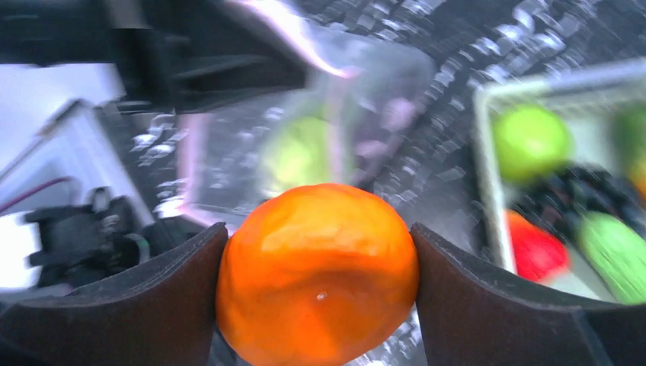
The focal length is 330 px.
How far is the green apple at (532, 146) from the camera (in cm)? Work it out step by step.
True size ~ 7.1 cm
Opposite edges: (516, 106), (544, 173)
Apparent size = sqrt((544 - 516)**2 + (173 - 106)**2) = 73 px
Depth = focal length * true size / apparent size = 330 * 7.1 / 73 = 32.1 cm
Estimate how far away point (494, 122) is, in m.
0.334
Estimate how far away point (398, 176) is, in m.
0.407
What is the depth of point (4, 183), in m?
0.575
